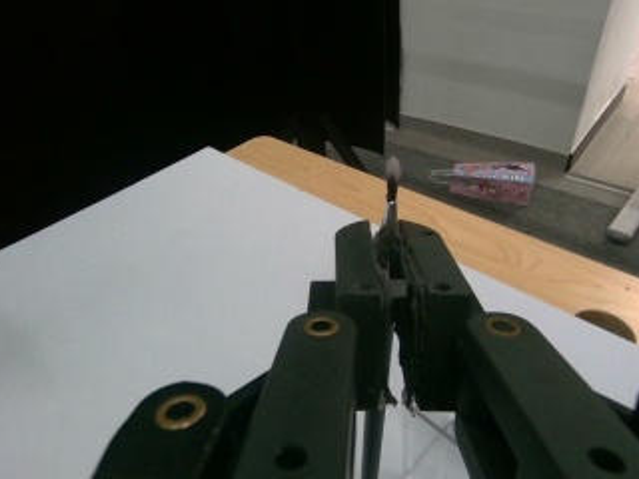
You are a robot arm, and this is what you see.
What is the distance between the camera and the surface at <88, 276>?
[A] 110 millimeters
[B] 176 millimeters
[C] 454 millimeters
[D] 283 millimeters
[C]
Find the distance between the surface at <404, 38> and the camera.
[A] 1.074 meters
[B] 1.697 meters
[B]
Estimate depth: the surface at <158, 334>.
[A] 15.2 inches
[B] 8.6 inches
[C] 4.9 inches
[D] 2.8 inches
[A]
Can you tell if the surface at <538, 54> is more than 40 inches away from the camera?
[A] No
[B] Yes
[B]
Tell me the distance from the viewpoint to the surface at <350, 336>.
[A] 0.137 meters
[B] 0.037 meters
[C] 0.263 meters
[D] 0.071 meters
[D]
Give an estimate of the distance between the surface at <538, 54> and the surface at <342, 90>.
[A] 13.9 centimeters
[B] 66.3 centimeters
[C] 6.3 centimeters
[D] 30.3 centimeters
[B]
